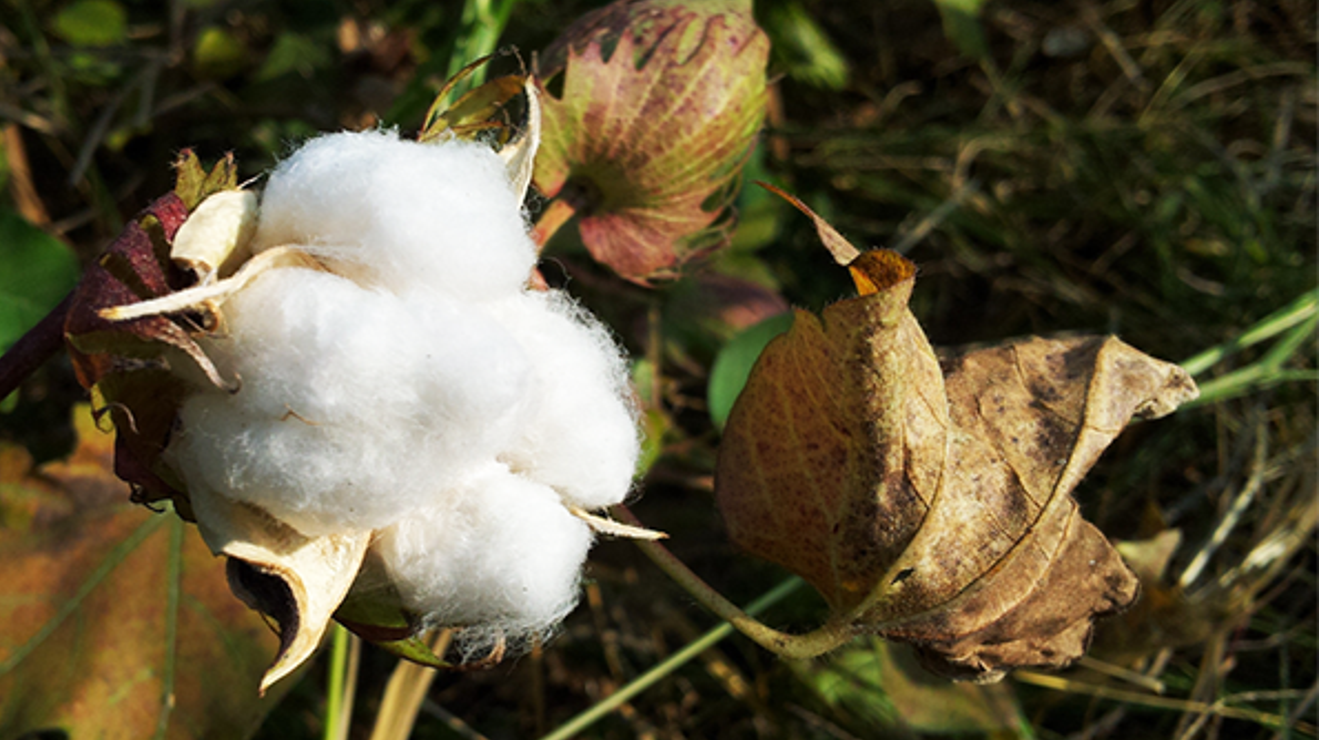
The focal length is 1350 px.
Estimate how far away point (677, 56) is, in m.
0.180
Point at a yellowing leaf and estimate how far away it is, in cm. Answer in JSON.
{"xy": [60, 656], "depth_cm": 20.0}
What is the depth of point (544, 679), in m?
0.270
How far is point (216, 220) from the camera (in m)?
0.130
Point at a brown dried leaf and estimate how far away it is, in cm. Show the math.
Location: (934, 475)
Edges: (748, 386), (1133, 577)
Size in pixels = sqrt((1133 - 748)**2 + (577 - 386)**2) = 430 px
Actual size ~ 4.9 cm
Distance from the camera = focal length * actual size / size in pixels = 1350 * 4.9 / 430 = 15.4 cm
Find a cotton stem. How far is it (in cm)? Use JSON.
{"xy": [559, 734], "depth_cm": 21.5}
